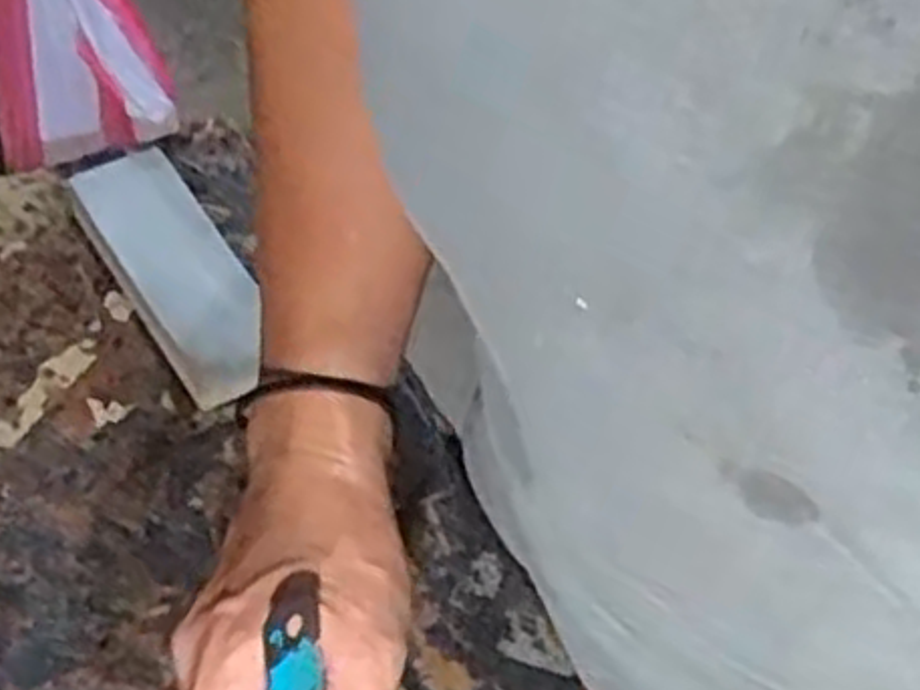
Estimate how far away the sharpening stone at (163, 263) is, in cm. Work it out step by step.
Opposite edges: (107, 161), (253, 385)
Actual size ≈ 13.0 cm
Size in pixels = sqrt((253 - 107)^2 + (385 - 161)^2) = 267 px
Focal length ≈ 1270 px
Depth = focal length * actual size / size in pixels = 1270 * 13.0 / 267 = 61.8 cm
